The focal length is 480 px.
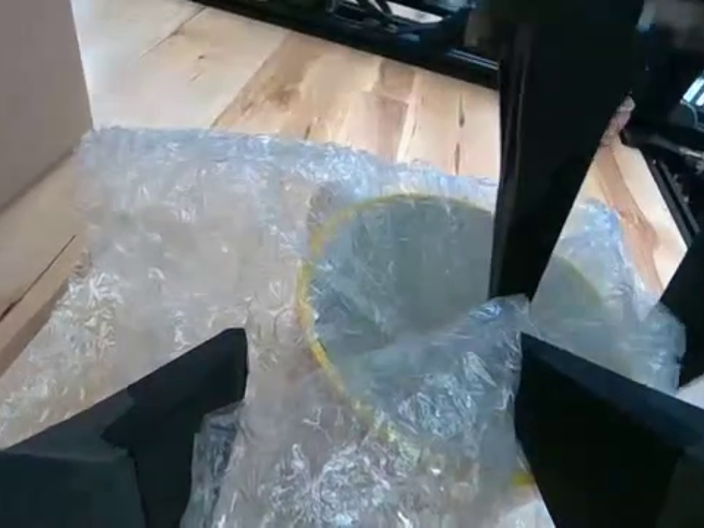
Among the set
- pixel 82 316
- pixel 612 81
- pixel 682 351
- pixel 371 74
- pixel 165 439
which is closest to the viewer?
pixel 165 439

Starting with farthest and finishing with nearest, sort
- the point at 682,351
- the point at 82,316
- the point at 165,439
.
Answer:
the point at 82,316, the point at 682,351, the point at 165,439

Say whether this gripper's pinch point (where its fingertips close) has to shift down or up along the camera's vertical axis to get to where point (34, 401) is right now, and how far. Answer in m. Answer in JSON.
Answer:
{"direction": "down", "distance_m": 0.031}

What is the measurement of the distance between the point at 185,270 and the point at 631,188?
410mm

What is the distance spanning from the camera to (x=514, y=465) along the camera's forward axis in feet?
0.312

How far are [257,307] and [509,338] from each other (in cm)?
12.8

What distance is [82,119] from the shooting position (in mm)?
276

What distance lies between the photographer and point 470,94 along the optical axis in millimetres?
505

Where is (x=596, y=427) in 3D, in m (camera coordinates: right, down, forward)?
(0.037, 0.025, 0.073)

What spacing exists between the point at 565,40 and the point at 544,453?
0.246ft

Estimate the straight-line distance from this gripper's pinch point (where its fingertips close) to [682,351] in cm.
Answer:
7.7

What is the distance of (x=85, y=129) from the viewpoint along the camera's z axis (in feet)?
0.925

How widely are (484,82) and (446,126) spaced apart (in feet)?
0.430

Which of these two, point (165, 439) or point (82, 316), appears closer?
point (165, 439)

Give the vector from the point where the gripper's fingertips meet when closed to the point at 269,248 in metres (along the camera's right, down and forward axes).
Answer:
(-0.044, -0.027, 0.112)

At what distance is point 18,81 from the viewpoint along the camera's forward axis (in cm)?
21.7

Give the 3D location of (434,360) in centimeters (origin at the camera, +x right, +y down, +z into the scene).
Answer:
(1.8, 2.1, 10.7)

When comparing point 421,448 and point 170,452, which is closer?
point 170,452

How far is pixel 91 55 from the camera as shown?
1.285ft

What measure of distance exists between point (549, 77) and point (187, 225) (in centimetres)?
17.7

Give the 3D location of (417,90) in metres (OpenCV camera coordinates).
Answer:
(0.066, -0.177, 0.487)

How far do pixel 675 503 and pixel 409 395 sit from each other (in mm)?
51

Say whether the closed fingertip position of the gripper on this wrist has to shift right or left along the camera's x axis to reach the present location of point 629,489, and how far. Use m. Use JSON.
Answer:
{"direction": "right", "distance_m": 0.033}

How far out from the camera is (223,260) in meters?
0.217

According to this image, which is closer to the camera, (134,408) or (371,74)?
(134,408)

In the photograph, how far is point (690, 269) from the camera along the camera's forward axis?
125 mm

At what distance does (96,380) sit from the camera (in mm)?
179
